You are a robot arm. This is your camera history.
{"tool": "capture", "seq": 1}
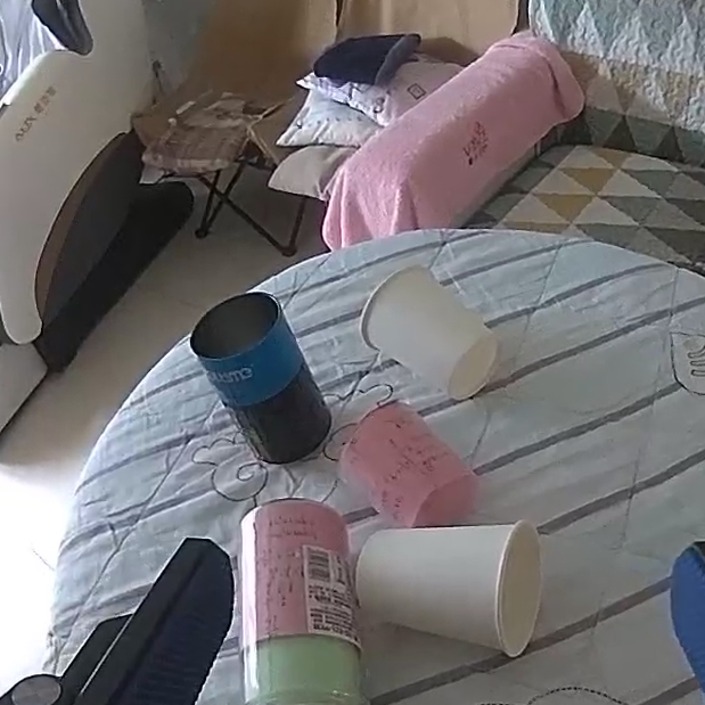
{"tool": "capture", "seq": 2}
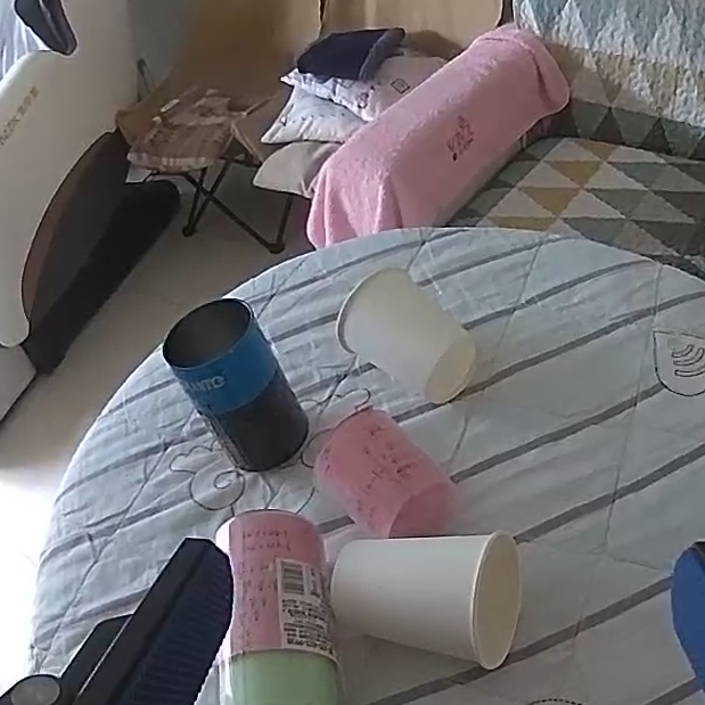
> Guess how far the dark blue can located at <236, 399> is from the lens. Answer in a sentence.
From the lens, the dark blue can located at <236, 399> is about 42.5 cm away.
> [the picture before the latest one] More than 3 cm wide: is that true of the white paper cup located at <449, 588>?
Yes
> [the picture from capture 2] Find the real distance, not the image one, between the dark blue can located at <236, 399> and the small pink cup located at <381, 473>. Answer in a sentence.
The distance separating the dark blue can located at <236, 399> and the small pink cup located at <381, 473> is roughly 10.7 cm.
